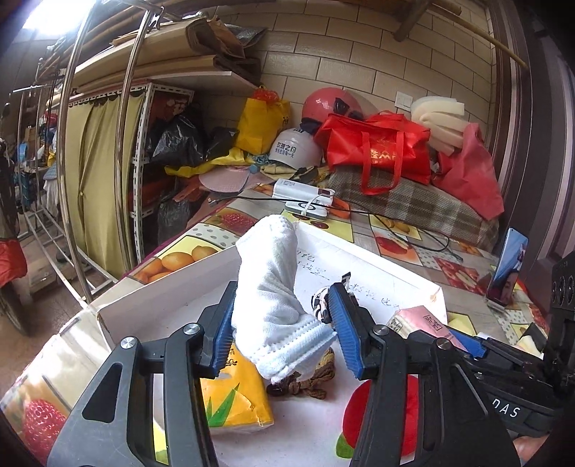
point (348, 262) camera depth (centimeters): 31
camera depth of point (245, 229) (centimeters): 37
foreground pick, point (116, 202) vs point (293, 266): point (293, 266)
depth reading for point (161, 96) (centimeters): 69
